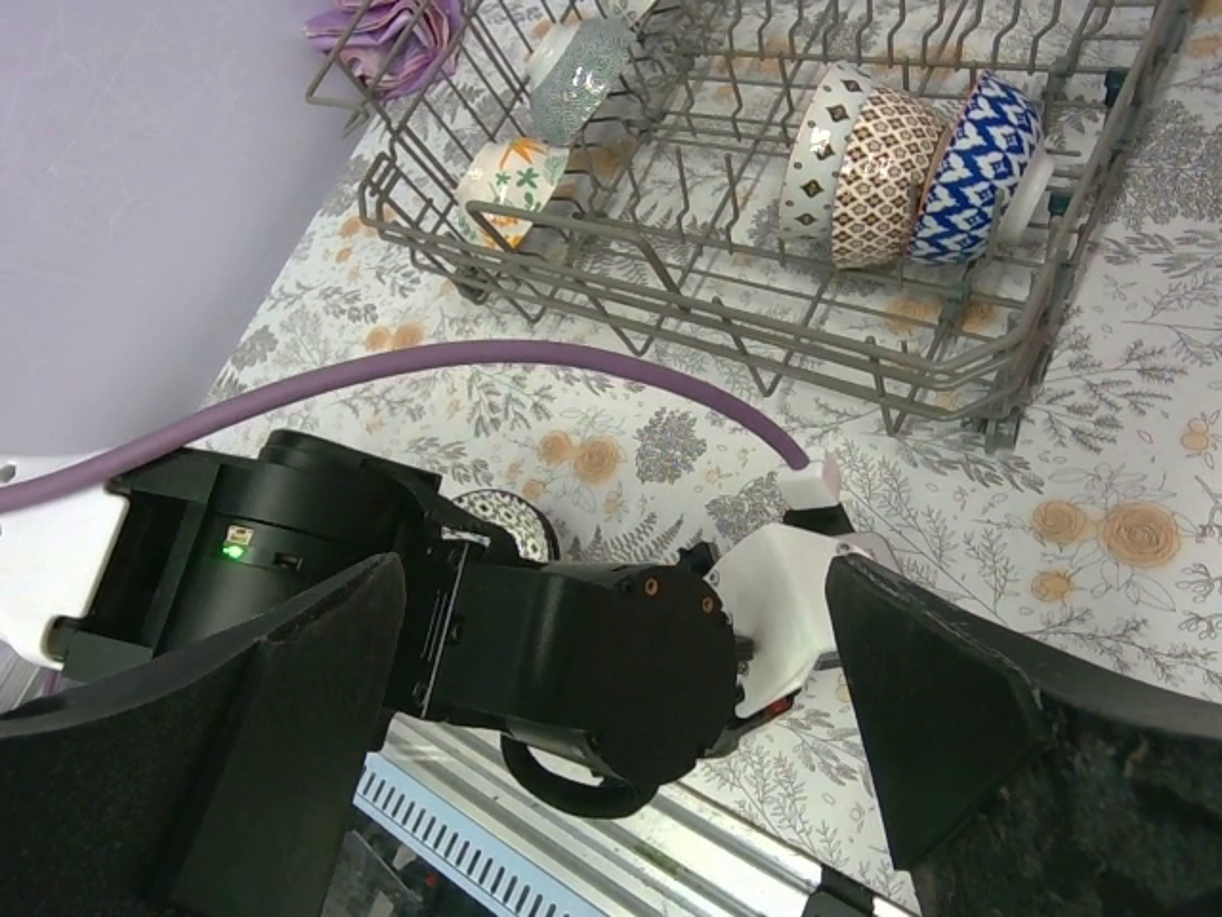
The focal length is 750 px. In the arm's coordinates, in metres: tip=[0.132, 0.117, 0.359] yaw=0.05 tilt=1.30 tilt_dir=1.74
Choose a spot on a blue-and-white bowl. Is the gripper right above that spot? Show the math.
Blue-and-white bowl: at (999, 132)
Spot straight below the gripper: (708, 619)
Gap right in the image ≈ 0.127 m
Gap up in the image ≈ 0.285 m
Image right, in the arm's axes = (cos(yaw), sin(yaw)) = (cos(0.05), sin(0.05)) = (0.999, 0.050)
Image up, in the arm's axes = (-sin(yaw), cos(yaw)) = (-0.050, 0.999)
Move = gap right · image right + gap up · image up = 0.127 · (0.999, 0.050) + 0.285 · (-0.050, 0.999) = (0.113, 0.291) m
Goal = tip + move = (0.132, 0.117) + (0.113, 0.291) = (0.245, 0.408) m
Distance to move = √(0.113² + 0.291²) = 0.312 m
Lined up (within 0.02 m)? 0.312 ≥ 0.02, so no
